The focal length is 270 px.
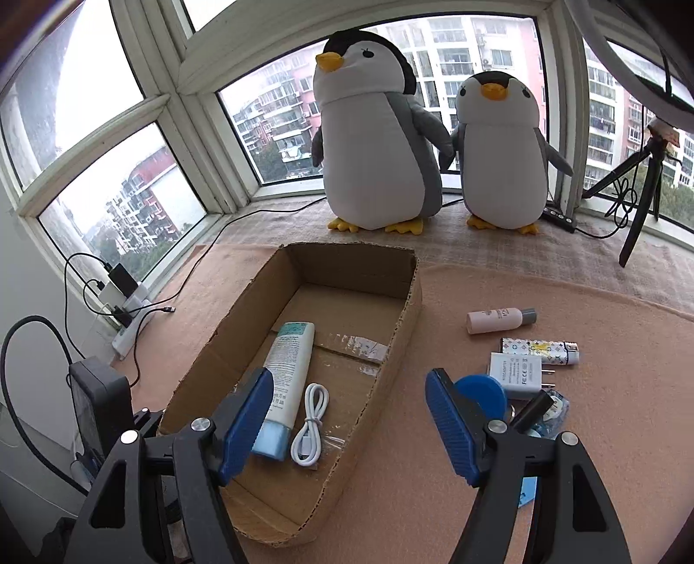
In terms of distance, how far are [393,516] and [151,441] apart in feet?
0.581

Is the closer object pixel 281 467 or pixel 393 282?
pixel 281 467

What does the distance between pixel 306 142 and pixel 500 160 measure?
0.397 m

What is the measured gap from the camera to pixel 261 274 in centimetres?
28.4

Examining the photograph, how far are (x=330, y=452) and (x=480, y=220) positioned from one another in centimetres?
33.6

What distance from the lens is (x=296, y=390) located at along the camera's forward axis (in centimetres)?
22.0

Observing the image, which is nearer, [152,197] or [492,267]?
[492,267]

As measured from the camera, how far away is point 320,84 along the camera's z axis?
0.259 meters

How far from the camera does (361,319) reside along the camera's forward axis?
278 mm

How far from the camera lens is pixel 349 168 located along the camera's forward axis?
1.066 ft

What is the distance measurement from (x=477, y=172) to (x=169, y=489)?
0.434 meters

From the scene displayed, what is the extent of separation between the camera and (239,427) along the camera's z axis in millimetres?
75

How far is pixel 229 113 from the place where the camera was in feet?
1.530

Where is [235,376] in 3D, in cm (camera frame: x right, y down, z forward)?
(-12.3, 8.2, 26.6)

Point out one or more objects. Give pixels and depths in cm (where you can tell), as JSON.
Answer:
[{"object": "pink bottle", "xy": [498, 320], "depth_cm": 21.7}, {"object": "patterned lighter", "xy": [538, 349], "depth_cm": 19.2}, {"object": "white charger", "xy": [518, 370], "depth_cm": 17.7}, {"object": "blue card", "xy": [526, 493]}, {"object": "open cardboard box", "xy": [405, 313], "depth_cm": 19.4}, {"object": "tripod", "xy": [648, 191]}]

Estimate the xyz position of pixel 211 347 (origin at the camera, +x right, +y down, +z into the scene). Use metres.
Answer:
(-0.136, 0.046, 0.239)

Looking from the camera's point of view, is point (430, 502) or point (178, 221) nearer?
point (430, 502)

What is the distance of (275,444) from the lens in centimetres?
18.5
